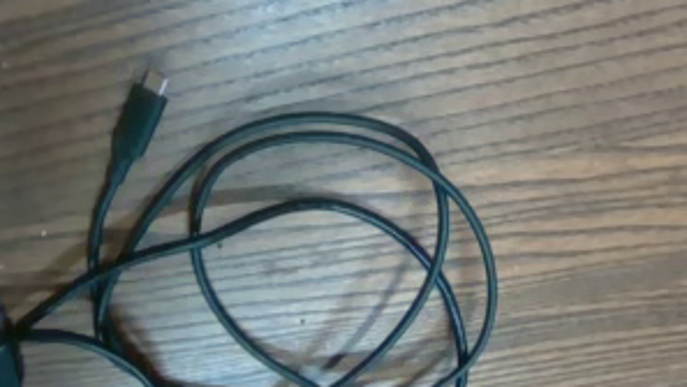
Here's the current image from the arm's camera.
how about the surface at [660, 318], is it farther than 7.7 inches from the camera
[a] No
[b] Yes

b

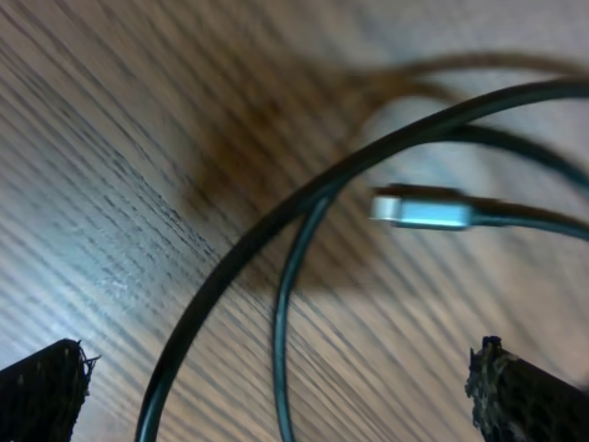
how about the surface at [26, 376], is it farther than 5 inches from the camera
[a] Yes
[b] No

b

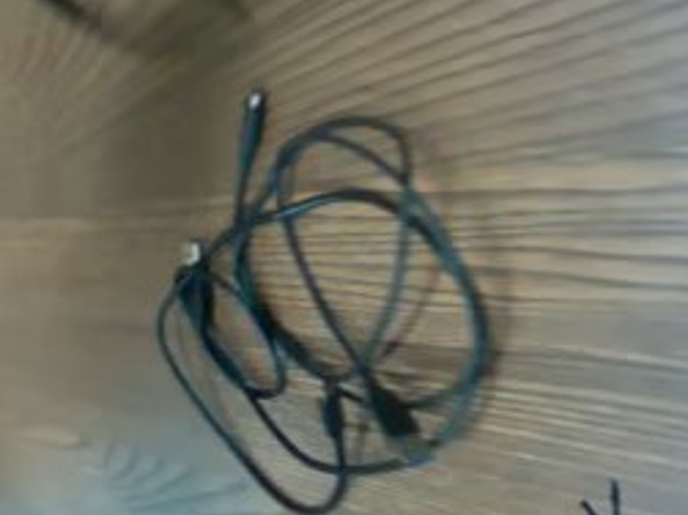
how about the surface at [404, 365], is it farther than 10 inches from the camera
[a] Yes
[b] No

a

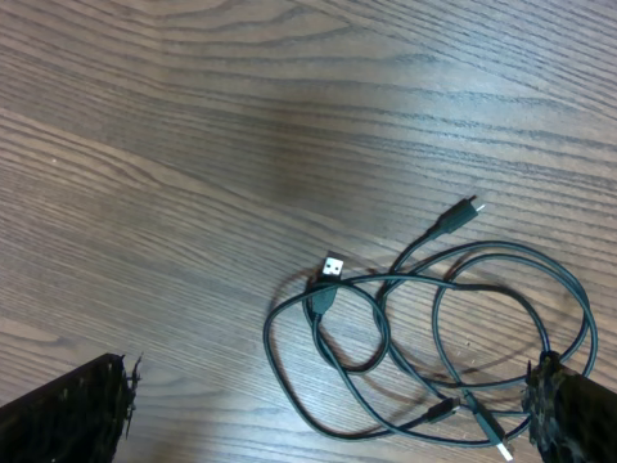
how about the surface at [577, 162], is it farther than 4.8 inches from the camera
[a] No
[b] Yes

b

